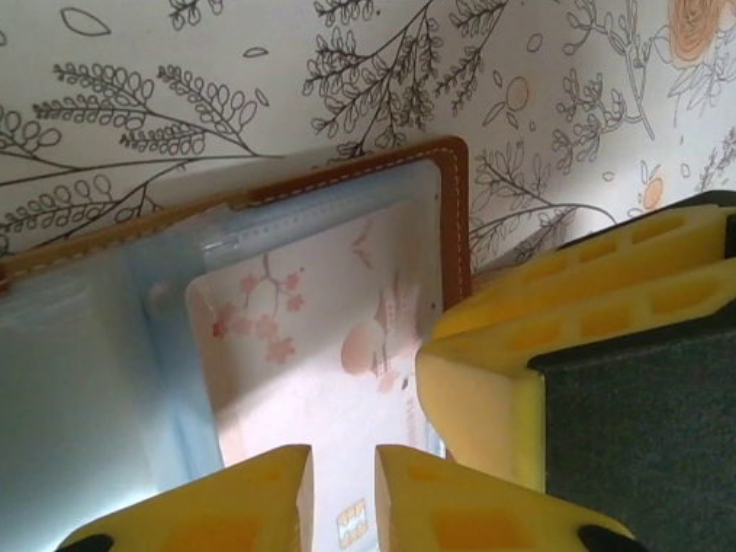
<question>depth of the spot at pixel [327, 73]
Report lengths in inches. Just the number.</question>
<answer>4.4</answer>
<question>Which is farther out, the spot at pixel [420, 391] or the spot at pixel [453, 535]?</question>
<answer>spot at pixel [420, 391]</answer>
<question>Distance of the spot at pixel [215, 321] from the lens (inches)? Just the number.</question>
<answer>3.8</answer>
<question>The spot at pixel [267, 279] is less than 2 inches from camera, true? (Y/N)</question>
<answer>N.</answer>
